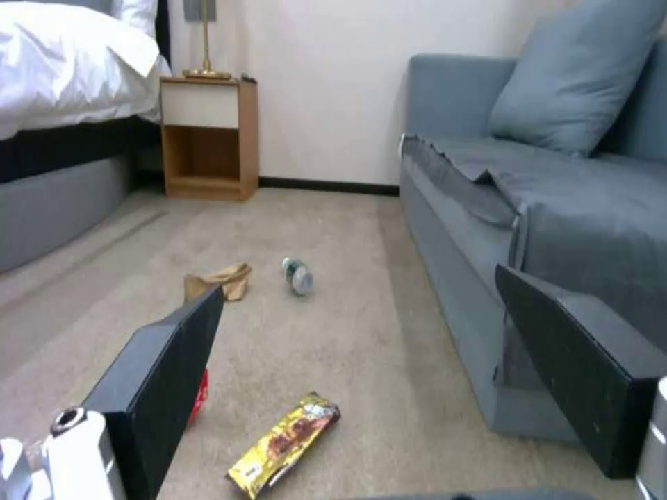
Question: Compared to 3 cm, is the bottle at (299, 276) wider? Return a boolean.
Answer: true

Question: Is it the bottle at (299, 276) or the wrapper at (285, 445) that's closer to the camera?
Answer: Pretty sure it's the wrapper.

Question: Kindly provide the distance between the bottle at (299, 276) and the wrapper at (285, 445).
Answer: Close to 42.7 cm.

